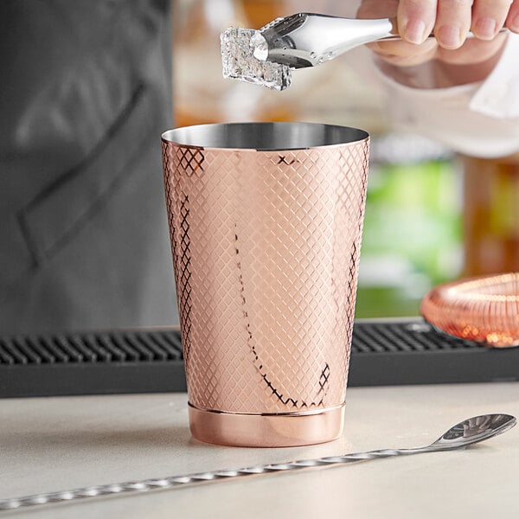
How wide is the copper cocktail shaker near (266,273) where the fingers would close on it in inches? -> 3 inches
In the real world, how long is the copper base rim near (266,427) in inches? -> 3 inches
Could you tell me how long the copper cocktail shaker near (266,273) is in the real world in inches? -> 5 inches
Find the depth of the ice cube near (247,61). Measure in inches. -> 27 inches
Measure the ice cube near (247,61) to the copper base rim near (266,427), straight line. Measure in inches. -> 6 inches
